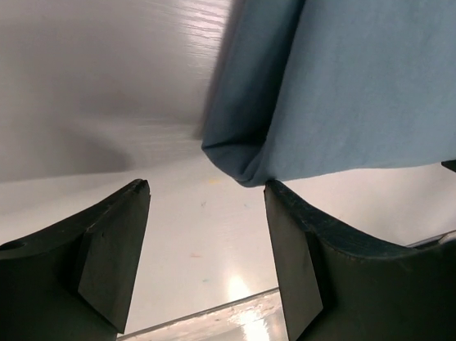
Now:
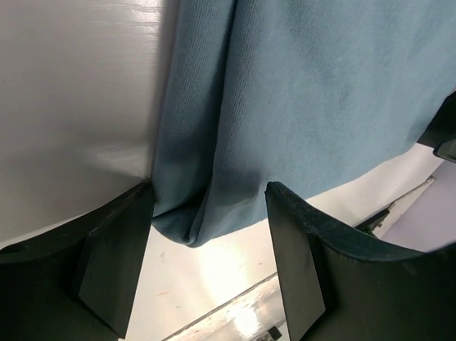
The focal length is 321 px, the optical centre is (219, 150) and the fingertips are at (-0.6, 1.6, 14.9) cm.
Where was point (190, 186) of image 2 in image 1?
[249, 120]
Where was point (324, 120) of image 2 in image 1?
[402, 67]
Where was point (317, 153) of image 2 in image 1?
[390, 109]
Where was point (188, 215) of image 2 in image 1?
[245, 152]
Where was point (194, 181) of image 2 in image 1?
[254, 115]
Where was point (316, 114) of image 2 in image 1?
[396, 57]
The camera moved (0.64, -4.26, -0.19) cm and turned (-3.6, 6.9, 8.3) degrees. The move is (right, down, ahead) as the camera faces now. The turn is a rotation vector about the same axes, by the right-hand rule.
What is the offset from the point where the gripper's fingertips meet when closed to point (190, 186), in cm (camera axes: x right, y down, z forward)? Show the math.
Same point in image 1: (249, 120)
Lens distortion: small
With the camera's turn undone = (249, 120) rotated by (3.6, -6.9, -8.3) degrees = (204, 98)
Shift in y = 98 - 186 = -88 px
Pixels from centre = 98 - 150 = -52 px
Depth = (focal length * move down - pixels from centre * move ahead) / shift = (321 * (-4.26) - (-52) * (-0.19)) / (-88) = (-1367.46 - 9.88) / (-88) = -1377.34 / (-88) = 15.7 cm
Right of the camera = (x - centre x) * depth / focal length = (190 - 219) * 15.7 / 321 = -1.4 cm
Down from the camera = (y - centre y) * depth / focal length = (186 - 150) * 15.7 / 321 = 1.8 cm
From the fingertips = (right, down, depth) - fingertips = (-1.4, 1.8, 15.7) - (-0.6, 1.6, 14.9) = (-0.8, 0.2, 0.8) cm
Is that point where the fingertips would close? yes
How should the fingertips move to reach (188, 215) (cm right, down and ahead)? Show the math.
Same point in image 1: (245, 152)
Lens distortion: small
With the camera's turn undone = (245, 152) rotated by (3.6, -6.9, -8.3) degrees = (205, 131)
Shift in y = 131 - 215 = -84 px
Pixels from centre = 131 - 150 = -19 px
Depth = (focal length * move down - pixels from centre * move ahead) / shift = (321 * (-4.26) - (-19) * (-0.19)) / (-84) = (-1367.46 - 3.61) / (-84) = -1371.07 / (-84) = 16.3 cm
Right of the camera = (x - centre x) * depth / focal length = (188 - 219) * 16.3 / 321 = -1.6 cm
Down from the camera = (y - centre y) * depth / focal length = (215 - 150) * 16.3 / 321 = 3.3 cm
From the fingertips = (right, down, depth) - fingertips = (-1.6, 3.3, 16.3) - (-0.6, 1.6, 14.9) = (-1.0, 1.7, 1.4) cm
Is that point where the fingertips would close? no
